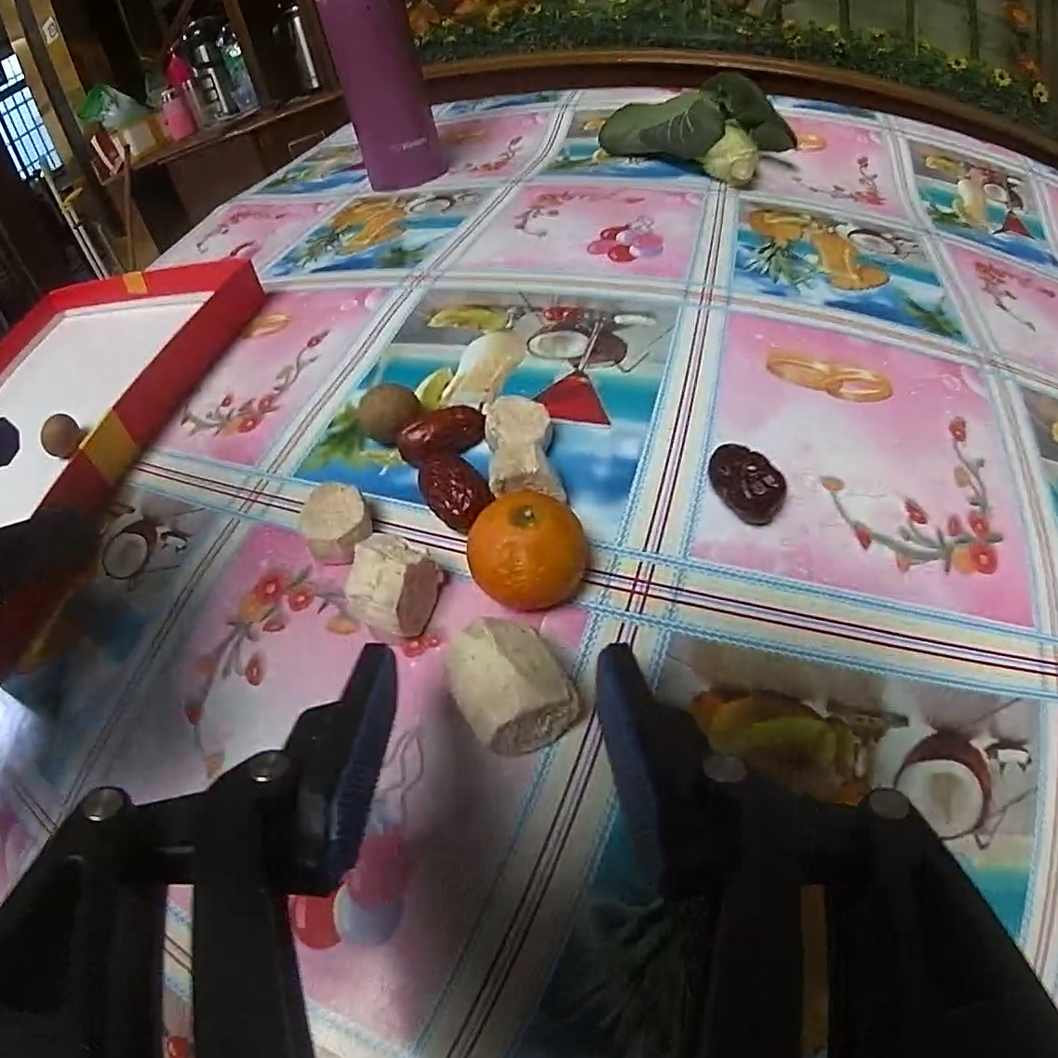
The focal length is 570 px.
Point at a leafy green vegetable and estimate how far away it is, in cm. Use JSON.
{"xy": [705, 124], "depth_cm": 28.6}
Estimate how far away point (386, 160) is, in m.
0.36
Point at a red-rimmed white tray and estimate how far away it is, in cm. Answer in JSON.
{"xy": [221, 291], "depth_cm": 26.2}
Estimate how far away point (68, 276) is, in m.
2.69
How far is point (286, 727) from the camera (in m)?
0.14
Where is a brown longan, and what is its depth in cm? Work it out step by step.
Location: (381, 412)
Edge pixels: (364, 433), (409, 389)
Apparent size = √((409 − 364)² + (433 − 389)²) = 63 px
True size ≈ 2.2 cm
Depth = focal length × true size ÷ apparent size = 570 × 2.2 ÷ 63 = 19.9 cm
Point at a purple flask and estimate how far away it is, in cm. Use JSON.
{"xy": [381, 59], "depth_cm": 30.0}
